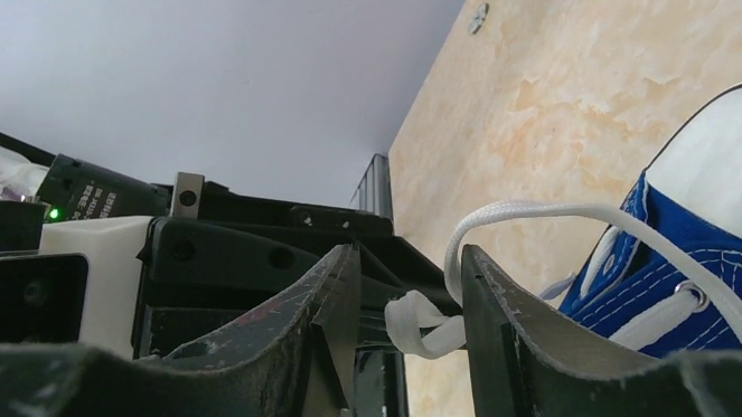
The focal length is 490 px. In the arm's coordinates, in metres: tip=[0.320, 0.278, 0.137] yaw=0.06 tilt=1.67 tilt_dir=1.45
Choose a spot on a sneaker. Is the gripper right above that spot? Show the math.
Sneaker: pixel (719, 250)
Spot straight below the gripper: (690, 361)
Error right in the picture ≈ 0.049 m
Error up in the picture ≈ -0.005 m, after correcting for the viewing angle (in raw pixels, the point is above the landing spot)
Picture right, in the arm's axes = (cos(yaw), sin(yaw)) = (cos(0.06), sin(0.06)) = (0.998, 0.060)
Picture up, in the arm's axes = (-sin(yaw), cos(yaw)) = (-0.060, 0.998)
Move = error right × picture right + error up × picture up = 0.049 × (0.998, 0.060) + (-0.005) × (-0.060, 0.998) = (0.049, -0.002) m
Target = tip + move = (0.320, 0.278) + (0.049, -0.002) = (0.369, 0.276) m
Length of the move = √(0.049² + (-0.002)²) = 0.049 m
Lined up (within 0.02 m)? 0.049 ≥ 0.02, so no
